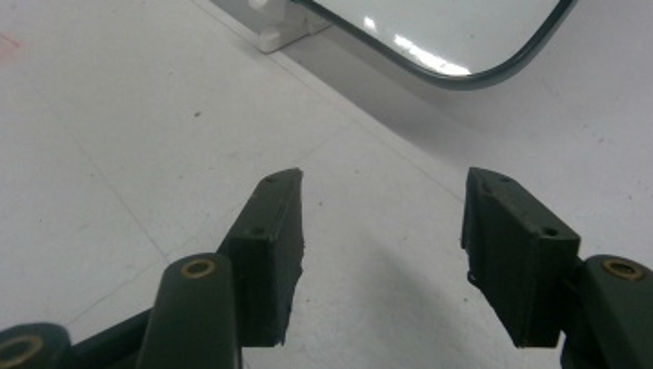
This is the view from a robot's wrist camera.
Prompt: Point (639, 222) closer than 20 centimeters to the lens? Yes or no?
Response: Yes

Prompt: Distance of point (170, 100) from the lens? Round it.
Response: 18 centimeters

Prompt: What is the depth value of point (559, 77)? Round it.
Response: 19 centimeters

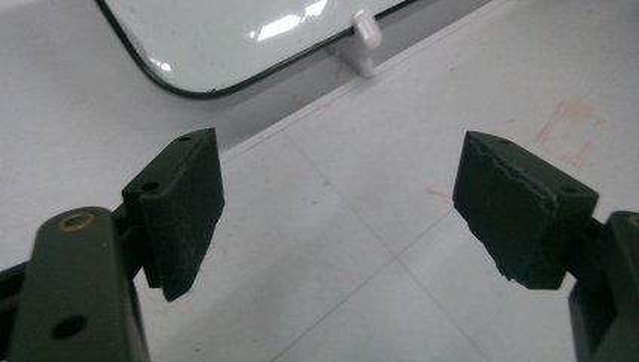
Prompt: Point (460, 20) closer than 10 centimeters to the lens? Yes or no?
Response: No

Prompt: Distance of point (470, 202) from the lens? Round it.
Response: 10 centimeters

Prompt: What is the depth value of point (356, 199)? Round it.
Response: 17 centimeters

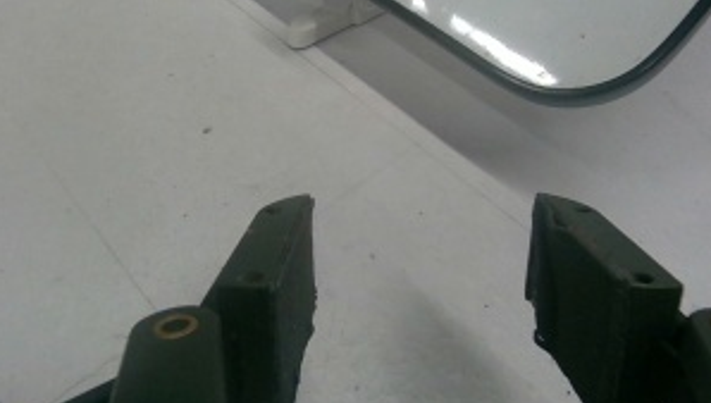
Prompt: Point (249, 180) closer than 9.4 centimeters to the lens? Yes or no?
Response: No

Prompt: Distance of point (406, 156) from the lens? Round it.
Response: 17 centimeters

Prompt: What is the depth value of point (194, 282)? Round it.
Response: 14 centimeters

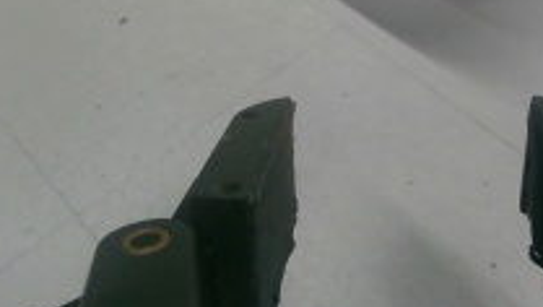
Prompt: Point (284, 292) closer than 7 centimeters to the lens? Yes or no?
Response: No

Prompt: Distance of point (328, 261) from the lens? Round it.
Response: 14 centimeters

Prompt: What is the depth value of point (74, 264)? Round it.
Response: 14 centimeters

